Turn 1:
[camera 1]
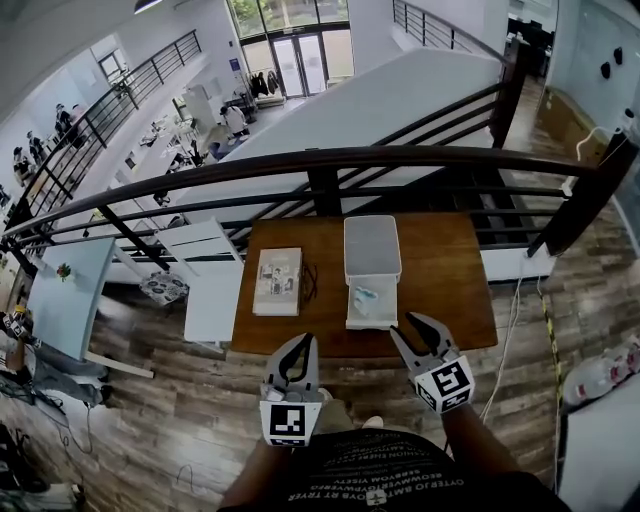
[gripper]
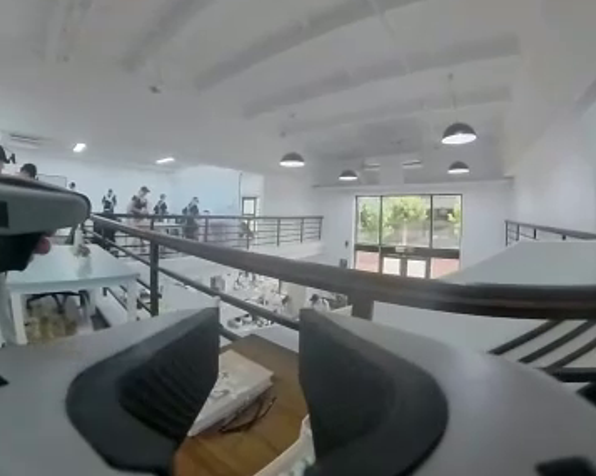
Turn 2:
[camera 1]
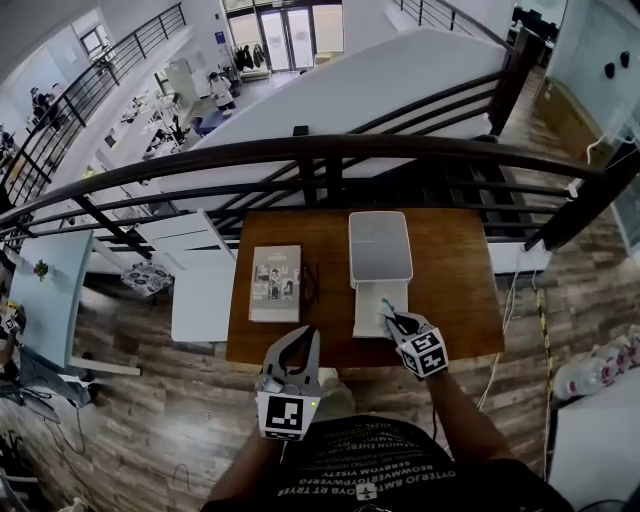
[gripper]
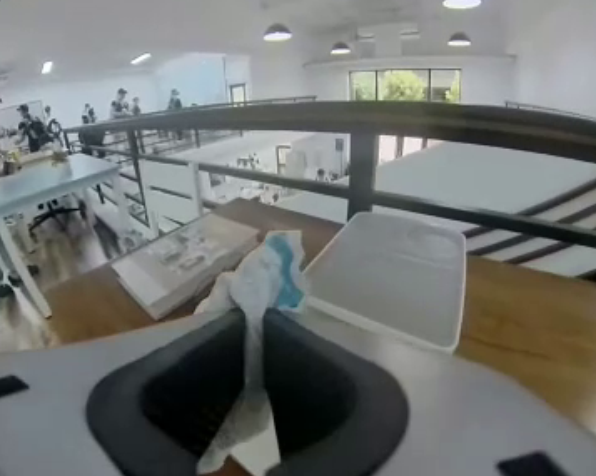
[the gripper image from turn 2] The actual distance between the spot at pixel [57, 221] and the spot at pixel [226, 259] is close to 3.14 m.
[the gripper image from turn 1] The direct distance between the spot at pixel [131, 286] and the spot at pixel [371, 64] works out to 4.93 m.
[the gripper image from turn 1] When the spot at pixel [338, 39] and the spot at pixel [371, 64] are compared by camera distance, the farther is the spot at pixel [371, 64].
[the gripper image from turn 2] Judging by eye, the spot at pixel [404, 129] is 0.50 m from the camera.
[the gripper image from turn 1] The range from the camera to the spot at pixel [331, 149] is 6.72 m.
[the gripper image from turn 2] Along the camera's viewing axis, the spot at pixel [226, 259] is 0.49 m out.
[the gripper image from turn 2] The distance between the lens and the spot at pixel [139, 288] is 0.41 m.
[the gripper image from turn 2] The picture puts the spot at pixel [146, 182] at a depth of 0.98 m.
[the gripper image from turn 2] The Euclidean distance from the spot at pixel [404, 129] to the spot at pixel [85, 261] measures 2.38 m.
